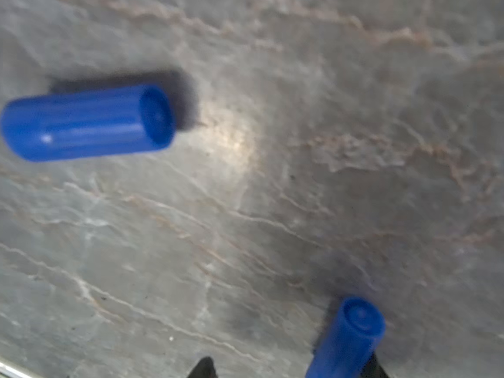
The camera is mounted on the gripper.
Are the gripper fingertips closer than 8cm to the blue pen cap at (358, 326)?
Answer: Yes.
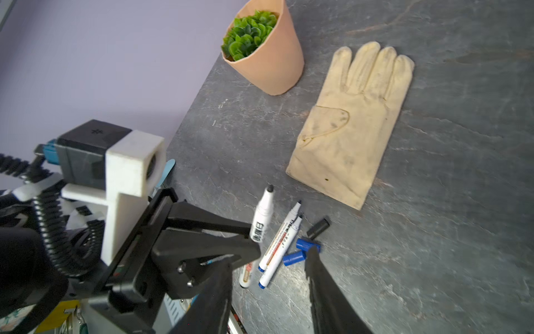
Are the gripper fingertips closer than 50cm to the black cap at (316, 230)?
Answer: Yes.
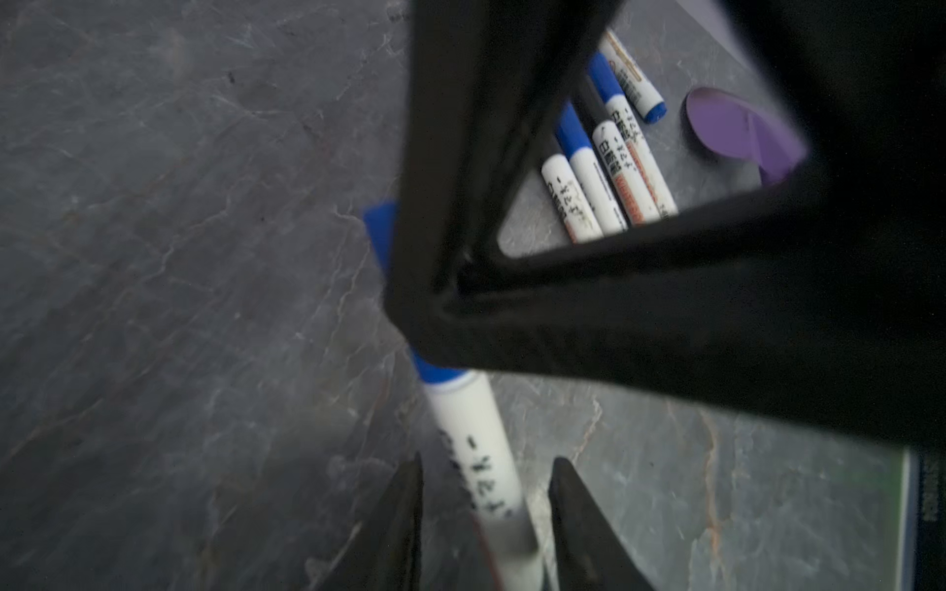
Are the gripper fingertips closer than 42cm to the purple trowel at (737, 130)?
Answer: Yes.
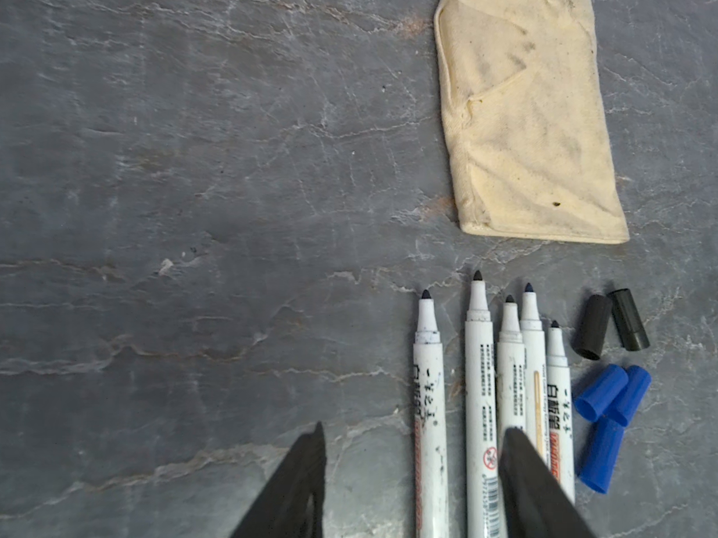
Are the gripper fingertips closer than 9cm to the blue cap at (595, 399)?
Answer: No.
